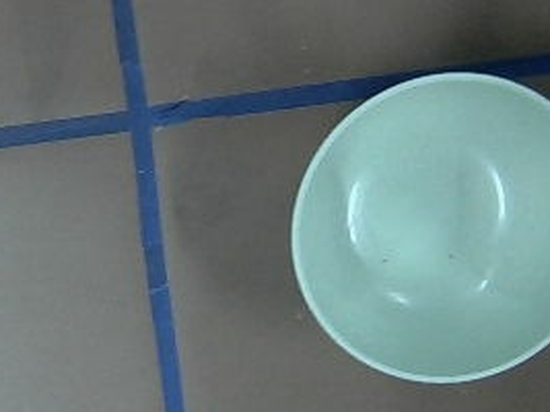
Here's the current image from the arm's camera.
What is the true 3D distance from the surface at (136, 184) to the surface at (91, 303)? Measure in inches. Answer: 2.5 inches
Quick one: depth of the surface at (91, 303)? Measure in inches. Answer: 18.5 inches
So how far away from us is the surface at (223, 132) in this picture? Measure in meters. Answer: 0.464 meters
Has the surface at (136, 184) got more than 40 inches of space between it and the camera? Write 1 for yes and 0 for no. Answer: 0
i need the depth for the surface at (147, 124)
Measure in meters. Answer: 0.459 meters
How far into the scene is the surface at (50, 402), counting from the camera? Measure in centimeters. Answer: 47.5 centimeters
